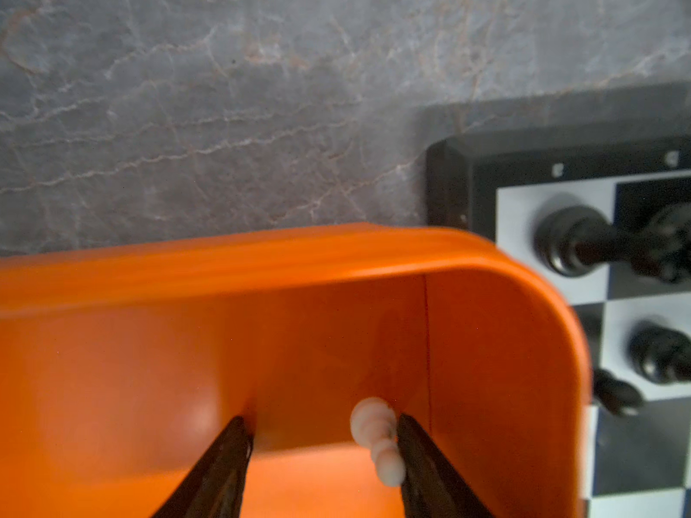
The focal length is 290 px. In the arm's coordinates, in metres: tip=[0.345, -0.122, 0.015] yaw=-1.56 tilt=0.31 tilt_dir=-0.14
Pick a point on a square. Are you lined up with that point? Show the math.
Square: pixel (641, 445)
Where the gripper would land: (320, 419)
Offset right in the picture ≈ 0.102 m
Offset up in the picture ≈ -0.003 m
Picture right, in the arm's axes = (cos(yaw), sin(yaw)) = (cos(-1.56), sin(-1.56)) = (0.011, -1.000)
Picture up, in the arm's axes = (-sin(yaw), cos(yaw)) = (1.000, 0.011)
Move = offset right · picture right + offset up · picture up = 0.102 · (0.011, -1.000) + (-0.003) · (1.000, 0.011) = (-0.002, -0.102) m
Goal = tip + move = (0.345, -0.122) + (-0.002, -0.102) = (0.343, -0.224) m
Length of the move = √((-0.002)² + (-0.102)²) = 0.102 m
Lined up (within 0.02 m)? 0.102 ≥ 0.02, so no
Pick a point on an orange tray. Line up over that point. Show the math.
Orange tray: pixel (89, 360)
Where the gripper would land: (320, 419)
Offset right in the picture ≈ -0.074 m
Offset up in the picture ≈ 0.022 m
Picture right, in the arm's axes = (cos(yaw), sin(yaw)) = (cos(-1.56), sin(-1.56)) = (0.011, -1.000)
Picture up, in the arm's axes = (-sin(yaw), cos(yaw)) = (1.000, 0.011)
Move = offset right · picture right + offset up · picture up = -0.074 · (0.011, -1.000) + 0.022 · (1.000, 0.011) = (0.021, 0.074) m
Goal = tip + move = (0.345, -0.122) + (0.021, 0.074) = (0.366, -0.048) m
Length of the move = √(0.021² + 0.074²) = 0.077 m
Lined up before the move (within 0.02 m)? 0.077 ≥ 0.02, so no
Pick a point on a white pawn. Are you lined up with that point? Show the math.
White pawn: pixel (374, 416)
Where the gripper would land: (320, 419)
Offset right in the picture ≈ 0.017 m
Offset up in the picture ≈ 0.005 m
Picture right, in the arm's axes = (cos(yaw), sin(yaw)) = (cos(-1.56), sin(-1.56)) = (0.011, -1.000)
Picture up, in the arm's axes = (-sin(yaw), cos(yaw)) = (1.000, 0.011)
Move = offset right · picture right + offset up · picture up = 0.017 · (0.011, -1.000) + 0.005 · (1.000, 0.011) = (0.005, -0.017) m
Goal = tip + move = (0.345, -0.122) + (0.005, -0.017) = (0.350, -0.139) m
Length of the move = √(0.005² + (-0.017)²) = 0.018 m
Lined up (within 0.02 m)? 0.018 < 0.02, so yes
